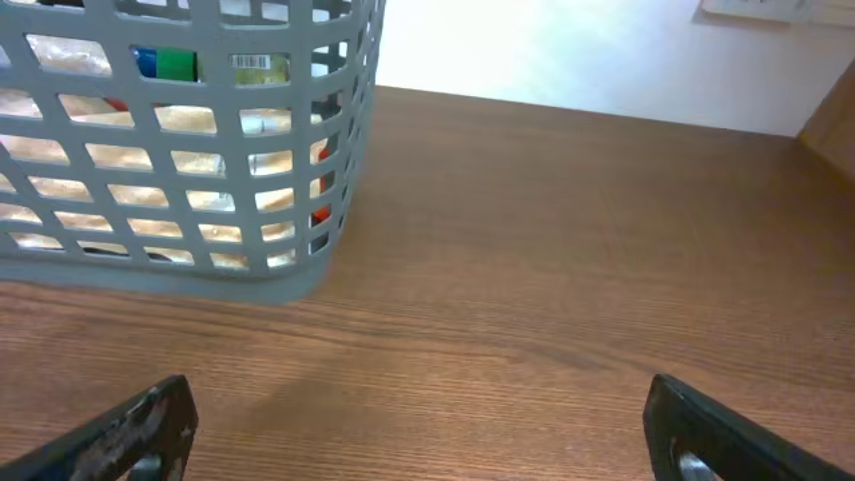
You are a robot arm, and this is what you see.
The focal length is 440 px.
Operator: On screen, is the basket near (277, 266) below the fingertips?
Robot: no
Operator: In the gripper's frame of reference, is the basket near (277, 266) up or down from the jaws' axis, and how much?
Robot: 2.2 inches down
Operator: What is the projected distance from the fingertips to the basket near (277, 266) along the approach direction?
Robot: 6.4 inches
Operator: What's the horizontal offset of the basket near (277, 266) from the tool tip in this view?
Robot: 3.6 inches to the left
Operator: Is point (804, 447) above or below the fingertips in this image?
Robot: below
